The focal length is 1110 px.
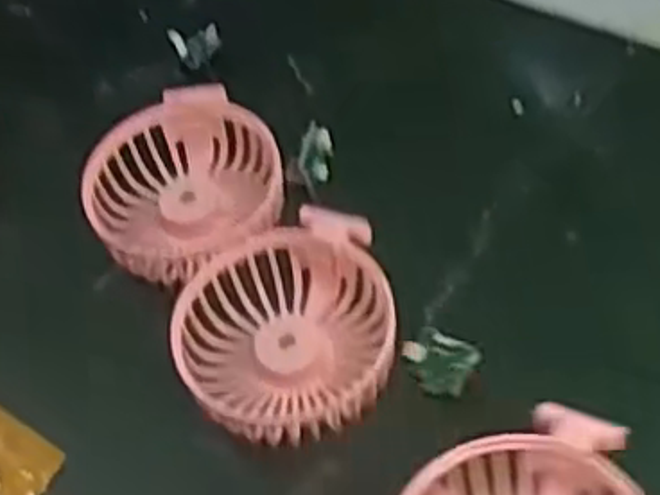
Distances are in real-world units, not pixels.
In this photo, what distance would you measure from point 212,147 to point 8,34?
0.509 feet

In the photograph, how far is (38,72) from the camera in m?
0.584

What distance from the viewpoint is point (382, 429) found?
43.5 cm

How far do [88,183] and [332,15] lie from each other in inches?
6.67

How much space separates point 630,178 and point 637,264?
4.7cm

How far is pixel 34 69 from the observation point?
0.585m

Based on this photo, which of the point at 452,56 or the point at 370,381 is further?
the point at 452,56

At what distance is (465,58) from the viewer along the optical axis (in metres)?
0.556

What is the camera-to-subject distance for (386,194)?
0.515 meters

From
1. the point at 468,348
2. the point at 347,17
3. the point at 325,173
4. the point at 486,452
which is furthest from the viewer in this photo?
the point at 347,17

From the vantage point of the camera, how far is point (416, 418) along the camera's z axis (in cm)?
43.2

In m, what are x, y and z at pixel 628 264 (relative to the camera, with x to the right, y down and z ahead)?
(0.126, 0.007, 0.474)

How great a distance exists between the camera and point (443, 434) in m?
0.424

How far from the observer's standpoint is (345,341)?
0.462m

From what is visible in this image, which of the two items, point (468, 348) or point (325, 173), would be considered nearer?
point (468, 348)

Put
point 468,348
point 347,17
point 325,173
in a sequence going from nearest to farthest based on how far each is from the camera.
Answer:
point 468,348
point 325,173
point 347,17

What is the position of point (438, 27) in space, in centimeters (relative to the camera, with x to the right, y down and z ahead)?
(5.5, -11.2, 57.1)

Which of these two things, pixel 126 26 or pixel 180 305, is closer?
pixel 180 305

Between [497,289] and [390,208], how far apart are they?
67 mm

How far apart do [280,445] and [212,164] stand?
0.498 ft

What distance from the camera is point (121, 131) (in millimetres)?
518

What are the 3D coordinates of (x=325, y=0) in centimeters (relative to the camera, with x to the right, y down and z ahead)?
(-0.3, -13.1, 59.2)

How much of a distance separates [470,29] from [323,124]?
9.6cm
